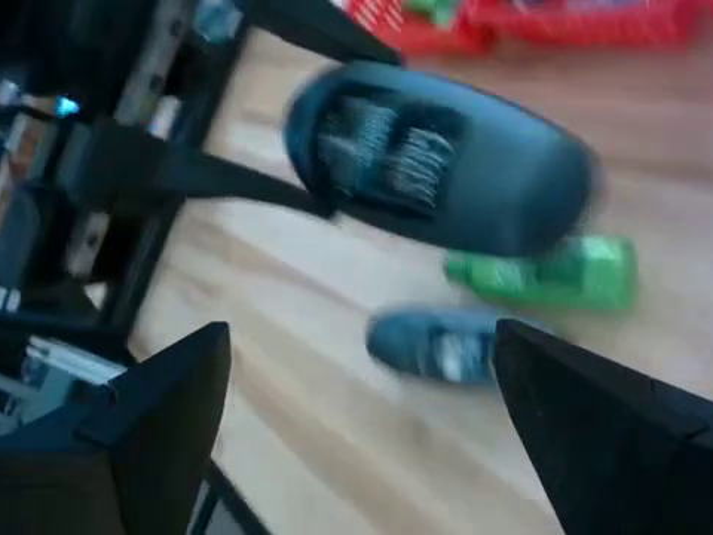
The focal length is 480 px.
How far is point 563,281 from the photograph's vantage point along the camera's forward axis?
24.5 cm

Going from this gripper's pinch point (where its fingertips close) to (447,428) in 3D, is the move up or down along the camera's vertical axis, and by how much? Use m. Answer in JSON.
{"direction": "down", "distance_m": 0.076}

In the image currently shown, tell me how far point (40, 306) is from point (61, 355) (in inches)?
2.62

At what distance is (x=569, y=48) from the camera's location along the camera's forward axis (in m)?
0.303

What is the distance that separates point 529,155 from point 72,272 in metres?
0.150

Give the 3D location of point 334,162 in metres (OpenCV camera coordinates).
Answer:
(-0.006, -0.028, 0.132)

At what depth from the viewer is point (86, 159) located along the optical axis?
0.131m

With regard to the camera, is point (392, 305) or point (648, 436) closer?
point (648, 436)

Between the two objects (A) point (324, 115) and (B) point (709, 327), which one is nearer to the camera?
(A) point (324, 115)

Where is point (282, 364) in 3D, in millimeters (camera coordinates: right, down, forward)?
(-59, 77, 385)

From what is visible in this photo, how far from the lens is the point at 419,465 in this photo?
0.290 metres

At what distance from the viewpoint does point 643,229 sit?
0.252 meters

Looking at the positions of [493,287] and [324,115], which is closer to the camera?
[324,115]

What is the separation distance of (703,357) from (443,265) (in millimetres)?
143

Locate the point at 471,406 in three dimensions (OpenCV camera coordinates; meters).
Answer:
(0.065, 0.079, 0.281)

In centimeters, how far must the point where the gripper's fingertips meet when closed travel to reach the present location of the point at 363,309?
24.0

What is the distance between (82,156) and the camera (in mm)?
131

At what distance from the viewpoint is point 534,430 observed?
0.093 metres

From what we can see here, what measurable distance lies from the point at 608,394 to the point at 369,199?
7.3 centimetres

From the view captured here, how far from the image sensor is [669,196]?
0.817ft

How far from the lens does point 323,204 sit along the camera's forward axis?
140mm

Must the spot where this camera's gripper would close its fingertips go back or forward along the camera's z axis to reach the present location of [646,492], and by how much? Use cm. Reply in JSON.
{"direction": "back", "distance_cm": 4.3}

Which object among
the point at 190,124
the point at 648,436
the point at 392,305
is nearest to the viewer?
the point at 648,436

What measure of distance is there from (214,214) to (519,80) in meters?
0.327

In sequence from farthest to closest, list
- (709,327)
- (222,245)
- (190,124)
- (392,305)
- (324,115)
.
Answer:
(190,124), (222,245), (392,305), (709,327), (324,115)

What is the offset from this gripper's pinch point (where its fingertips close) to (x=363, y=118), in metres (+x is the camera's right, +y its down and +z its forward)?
(-0.002, -0.057, 0.016)

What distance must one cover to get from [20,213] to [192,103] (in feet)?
1.498
